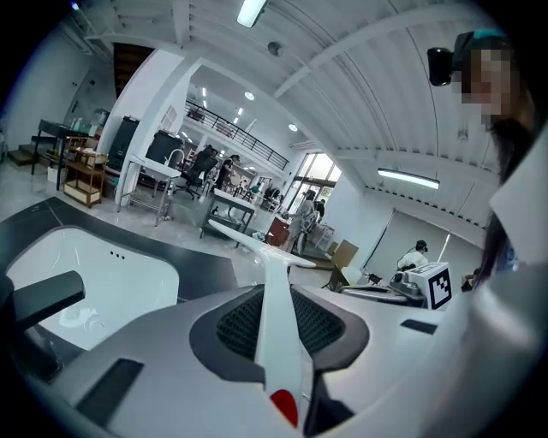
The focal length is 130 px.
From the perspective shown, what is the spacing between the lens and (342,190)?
14.382 feet

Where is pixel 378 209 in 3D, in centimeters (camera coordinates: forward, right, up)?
(328.7, 305.8, 33.7)

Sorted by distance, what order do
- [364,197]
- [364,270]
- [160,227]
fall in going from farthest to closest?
[364,197] > [364,270] > [160,227]

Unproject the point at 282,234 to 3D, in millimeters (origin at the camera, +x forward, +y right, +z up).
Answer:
(2480, 122, -281)

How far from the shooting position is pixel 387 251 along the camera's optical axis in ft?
9.652

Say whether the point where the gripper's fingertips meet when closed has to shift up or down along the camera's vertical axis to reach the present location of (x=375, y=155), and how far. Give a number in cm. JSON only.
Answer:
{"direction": "up", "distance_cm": 127.5}

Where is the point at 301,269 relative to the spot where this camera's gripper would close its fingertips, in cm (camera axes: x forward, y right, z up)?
(253.7, 54.9, -101.2)

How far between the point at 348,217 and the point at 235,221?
11.730 feet

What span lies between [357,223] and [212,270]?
431.1cm

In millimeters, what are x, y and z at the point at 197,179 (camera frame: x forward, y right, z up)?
(2295, -1567, 825)

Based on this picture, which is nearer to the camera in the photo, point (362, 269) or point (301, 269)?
point (301, 269)

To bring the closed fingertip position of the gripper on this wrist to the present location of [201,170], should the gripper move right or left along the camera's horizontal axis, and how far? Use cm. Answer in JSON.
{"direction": "left", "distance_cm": 148.8}

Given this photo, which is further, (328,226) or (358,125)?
(328,226)

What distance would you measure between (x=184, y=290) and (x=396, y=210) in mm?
4645

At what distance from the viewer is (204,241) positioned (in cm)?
184.3

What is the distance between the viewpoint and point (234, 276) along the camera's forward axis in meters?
0.429

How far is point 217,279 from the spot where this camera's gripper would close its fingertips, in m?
0.355

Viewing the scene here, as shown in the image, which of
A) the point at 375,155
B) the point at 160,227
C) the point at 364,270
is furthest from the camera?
the point at 364,270

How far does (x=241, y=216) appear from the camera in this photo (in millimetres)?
2495

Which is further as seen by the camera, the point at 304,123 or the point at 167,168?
the point at 304,123

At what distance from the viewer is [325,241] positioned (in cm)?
419.3

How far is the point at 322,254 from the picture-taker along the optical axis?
3.847m

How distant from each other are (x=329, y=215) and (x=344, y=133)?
295.8 cm

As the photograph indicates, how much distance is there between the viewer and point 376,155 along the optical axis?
1.910 metres

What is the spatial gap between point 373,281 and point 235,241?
3.615 meters

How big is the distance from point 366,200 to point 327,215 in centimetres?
144.6

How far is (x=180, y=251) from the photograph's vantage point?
0.394 metres
